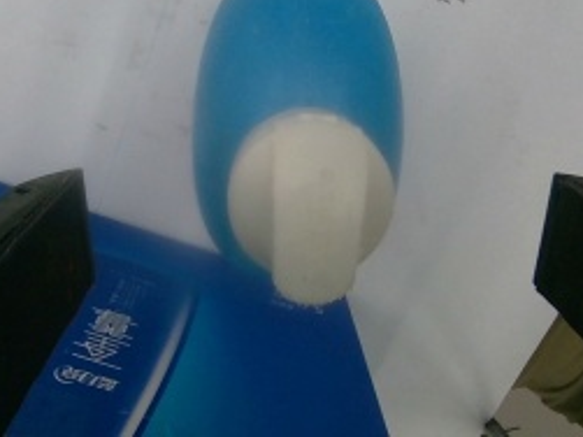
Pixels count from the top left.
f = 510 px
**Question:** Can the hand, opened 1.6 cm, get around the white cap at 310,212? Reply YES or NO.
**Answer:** NO.

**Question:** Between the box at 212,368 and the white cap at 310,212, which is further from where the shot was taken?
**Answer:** Of the white cap at 310,212 and the box at 212,368, the camera is farther from the box.

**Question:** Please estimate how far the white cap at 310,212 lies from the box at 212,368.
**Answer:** The real-world distance between the white cap at 310,212 and the box at 212,368 is approximately 14.7 cm.

